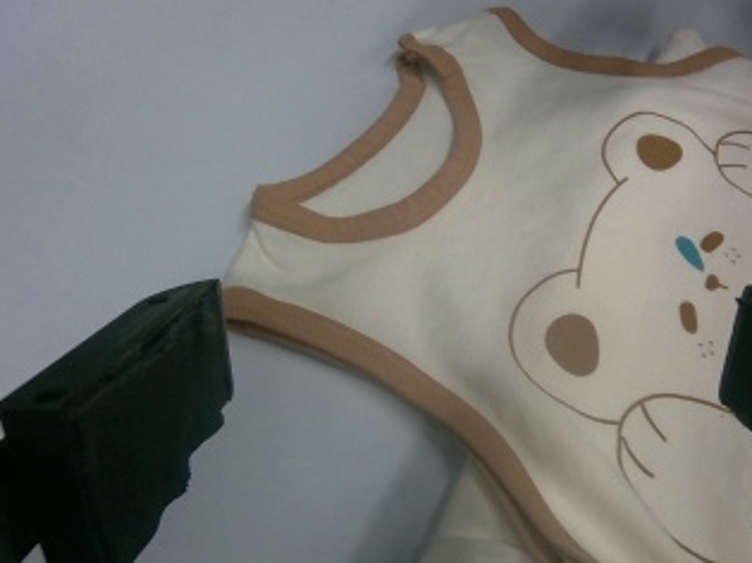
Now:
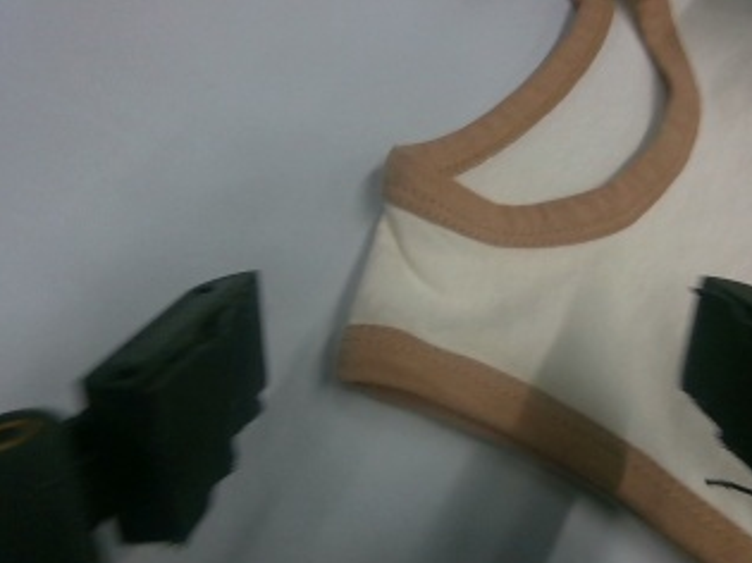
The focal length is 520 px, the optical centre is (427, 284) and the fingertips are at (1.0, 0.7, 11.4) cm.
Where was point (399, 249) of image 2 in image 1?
[260, 246]
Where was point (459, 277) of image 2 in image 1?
[297, 261]
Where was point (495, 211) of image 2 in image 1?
[325, 221]
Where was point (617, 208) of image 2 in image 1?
[408, 216]
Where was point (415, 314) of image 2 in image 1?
[265, 282]
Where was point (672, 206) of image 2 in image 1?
[450, 212]
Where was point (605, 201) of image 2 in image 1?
[399, 212]
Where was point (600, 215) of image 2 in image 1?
[396, 221]
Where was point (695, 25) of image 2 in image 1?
[487, 92]
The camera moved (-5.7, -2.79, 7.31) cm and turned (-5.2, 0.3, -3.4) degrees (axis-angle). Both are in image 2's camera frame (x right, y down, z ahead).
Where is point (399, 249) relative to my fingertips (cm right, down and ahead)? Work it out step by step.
Same point in image 1: (260, 246)
Lens distortion: small
With the camera's turn undone = (260, 246) rotated by (5.2, -0.3, 3.4) degrees = (259, 188)
Shift in x = 259 - 399 = -140 px
Pixels from centre = 259 - 427 = -168 px
Depth = (focal length * move right - pixels from centre * move ahead) / shift = (520 * (-5.7) - (-168) * 7.31) / (-140) = (-2964 - (-1228.08)) / (-140) = -1735.92 / (-140) = 12.4 cm
Right of the camera = (x - centre x) * depth / focal length = (399 - 427) * 12.4 / 520 = -0.7 cm
Down from the camera = (y - centre y) * depth / focal length = (249 - 284) * 12.4 / 520 = -0.8 cm
From the fingertips = (right, down, depth) - fingertips = (-0.7, -0.8, 12.4) - (1.0, 0.7, 11.4) = (-1.7, -1.5, 1.0) cm
Would closing now pinch that exact spot? maybe
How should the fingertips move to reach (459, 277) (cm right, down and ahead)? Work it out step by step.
Same point in image 1: (297, 261)
Lens distortion: small
With the camera's turn undone = (297, 261) rotated by (5.2, -0.3, 3.4) degrees = (296, 205)
Shift in x = 296 - 459 = -163 px
Pixels from centre = 296 - 427 = -131 px
Depth = (focal length * move right - pixels from centre * move ahead) / shift = (520 * (-5.7) - (-131) * 7.31) / (-163) = (-2964 - (-957.61)) / (-163) = -2006.39 / (-163) = 12.3 cm
Right of the camera = (x - centre x) * depth / focal length = (459 - 427) * 12.3 / 520 = 0.8 cm
Down from the camera = (y - centre y) * depth / focal length = (277 - 284) * 12.3 / 520 = -0.2 cm
From the fingertips = (right, down, depth) - fingertips = (0.8, -0.2, 12.3) - (1.0, 0.7, 11.4) = (-0.2, -0.9, 0.9) cm
Would closing now pinch that exact spot? maybe
